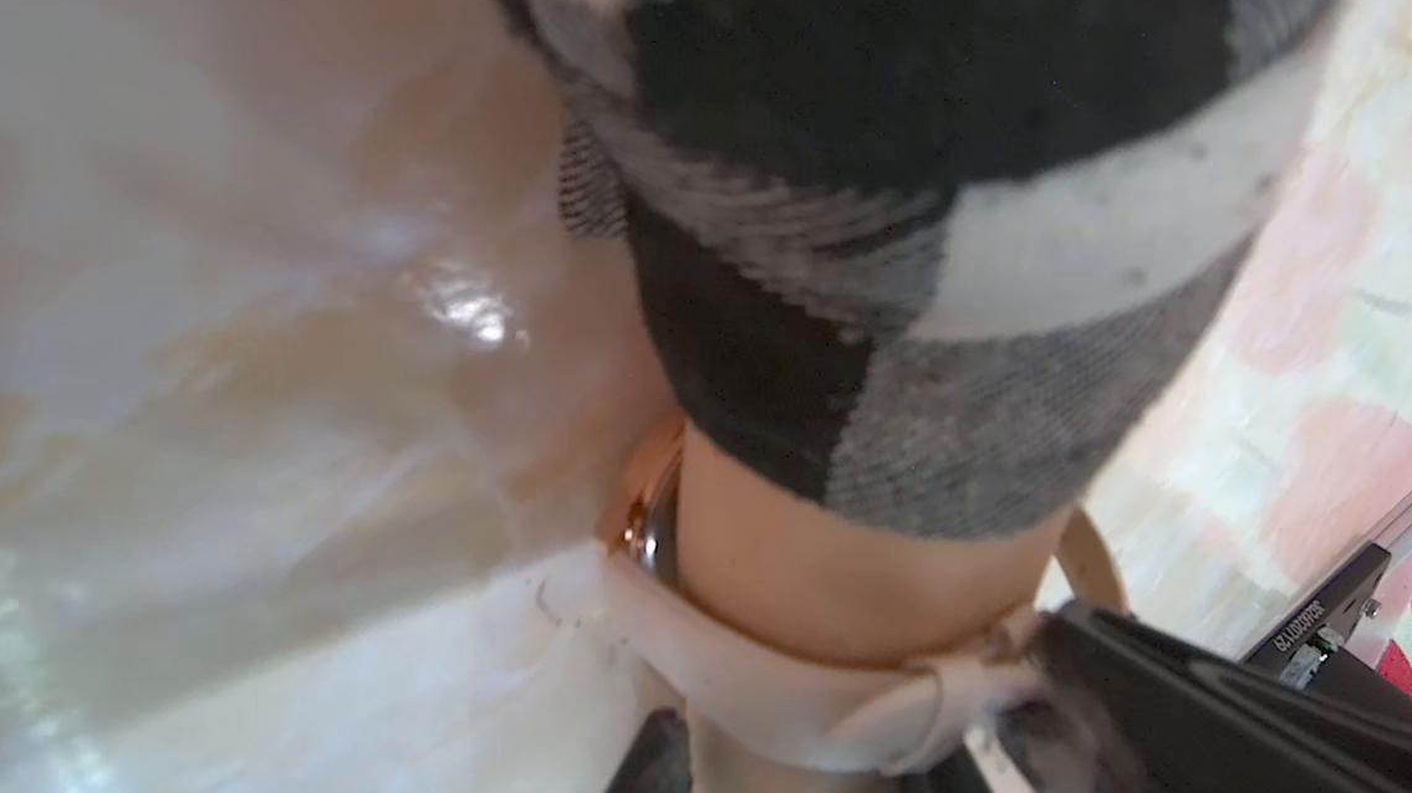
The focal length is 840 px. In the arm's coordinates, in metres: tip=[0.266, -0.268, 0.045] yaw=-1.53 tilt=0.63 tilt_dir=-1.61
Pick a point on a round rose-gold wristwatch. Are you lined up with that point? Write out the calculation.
Round rose-gold wristwatch: at (647, 525)
Going straight down, the gripper lands at: (806, 750)
Error right in the picture: about -0.005 m
Error up in the picture: about 0.016 m
Picture right, in the arm's axes = (cos(yaw), sin(yaw)) = (cos(-1.53), sin(-1.53)) = (0.041, -0.999)
Picture up, in the arm's axes = (-sin(yaw), cos(yaw)) = (0.999, 0.041)
Move = error right * picture right + error up * picture up = -0.005 * (0.041, -0.999) + 0.016 * (0.999, 0.041) = (0.016, 0.006) m
New position = tip + move = (0.266, -0.268) + (0.016, 0.006) = (0.282, -0.262) m
Distance to move = sqrt(0.016^2 + 0.006^2) = 0.017 m
Lined up (within 0.02 m)? 0.017 < 0.02, so yes
